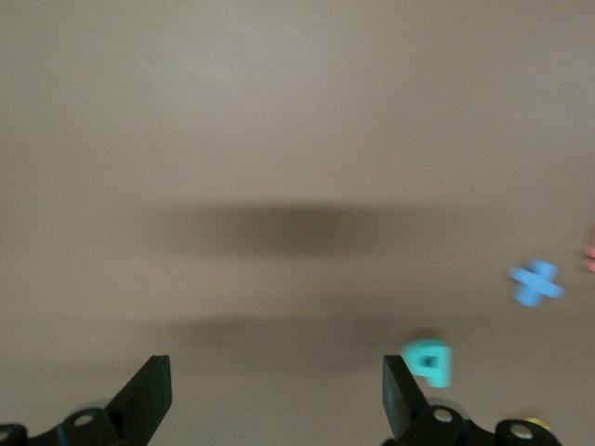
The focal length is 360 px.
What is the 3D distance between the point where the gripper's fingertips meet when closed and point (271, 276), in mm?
61

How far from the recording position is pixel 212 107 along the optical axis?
19.3 cm

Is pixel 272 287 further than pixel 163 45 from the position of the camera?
Yes

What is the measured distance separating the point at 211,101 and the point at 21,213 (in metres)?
0.123

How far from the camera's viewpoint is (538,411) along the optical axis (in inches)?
9.89

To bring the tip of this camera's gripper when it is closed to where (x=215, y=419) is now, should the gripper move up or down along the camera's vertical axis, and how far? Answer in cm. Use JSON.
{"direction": "down", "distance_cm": 6.4}

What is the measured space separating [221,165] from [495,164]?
0.159 metres

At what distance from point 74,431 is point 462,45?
0.236 meters

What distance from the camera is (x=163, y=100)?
190 millimetres

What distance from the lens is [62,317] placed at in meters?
0.213

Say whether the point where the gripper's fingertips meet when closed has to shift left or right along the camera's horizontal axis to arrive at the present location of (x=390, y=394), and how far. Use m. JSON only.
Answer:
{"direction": "right", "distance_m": 0.044}

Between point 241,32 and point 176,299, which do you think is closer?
point 241,32

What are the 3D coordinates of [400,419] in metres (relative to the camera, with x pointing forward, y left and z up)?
(0.121, -0.034, -0.065)

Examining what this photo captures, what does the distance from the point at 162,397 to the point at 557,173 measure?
242 millimetres

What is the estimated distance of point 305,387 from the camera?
234 millimetres

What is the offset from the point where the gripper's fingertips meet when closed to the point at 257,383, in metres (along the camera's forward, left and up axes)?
(0.067, 0.018, -0.038)

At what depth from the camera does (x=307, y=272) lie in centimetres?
21.7

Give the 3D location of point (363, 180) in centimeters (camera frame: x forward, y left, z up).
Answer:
(20.7, -3.6, 2.7)

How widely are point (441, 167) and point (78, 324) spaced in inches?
9.21

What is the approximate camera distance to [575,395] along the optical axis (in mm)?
250

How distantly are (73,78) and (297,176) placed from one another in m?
0.127

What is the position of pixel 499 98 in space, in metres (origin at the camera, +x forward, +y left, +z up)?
(0.202, -0.112, 0.072)

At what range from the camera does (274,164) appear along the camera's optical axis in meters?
0.202

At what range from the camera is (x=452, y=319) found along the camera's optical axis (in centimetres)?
23.0
